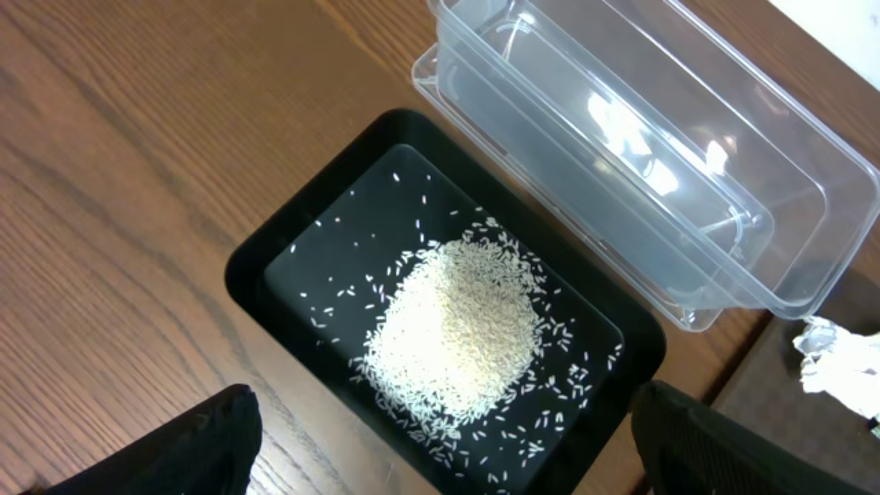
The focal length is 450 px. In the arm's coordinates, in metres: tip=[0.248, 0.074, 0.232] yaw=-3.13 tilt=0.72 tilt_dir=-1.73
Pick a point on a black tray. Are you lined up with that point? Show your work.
Black tray: at (347, 249)
Going straight down, the gripper lands at: (392, 374)
Error right in the image ~ -0.038 m
Error up in the image ~ 0.091 m
Image right, in the arm's axes = (cos(yaw), sin(yaw)) = (cos(-3.13), sin(-3.13)) = (-1.000, -0.012)
Image up, in the arm's axes = (-sin(yaw), cos(yaw)) = (0.012, -1.000)
Move = error right * image right + error up * image up = -0.038 * (-1.000, -0.012) + 0.091 * (0.012, -1.000) = (0.039, -0.091) m
Goal = tip + move = (0.248, 0.074) + (0.039, -0.091) = (0.287, -0.017) m
Length of the move = sqrt(0.039**2 + (-0.091)**2) = 0.099 m
Lined up (within 0.02 m)? 0.099 >= 0.02, so no
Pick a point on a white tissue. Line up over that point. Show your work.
White tissue: at (842, 362)
Going straight down, the gripper lands at: (392, 374)
Error right in the image ~ 0.345 m
Error up in the image ~ 0.011 m
Image right, in the arm's axes = (cos(yaw), sin(yaw)) = (cos(-3.13), sin(-3.13)) = (-1.000, -0.012)
Image up, in the arm's axes = (-sin(yaw), cos(yaw)) = (0.012, -1.000)
Move = error right * image right + error up * image up = 0.345 * (-1.000, -0.012) + 0.011 * (0.012, -1.000) = (-0.345, -0.015) m
Goal = tip + move = (0.248, 0.074) + (-0.345, -0.015) = (-0.097, 0.059) m
Length of the move = sqrt((-0.345)**2 + (-0.015)**2) = 0.345 m
Lined up before moving (within 0.02 m)? 0.345 >= 0.02, so no
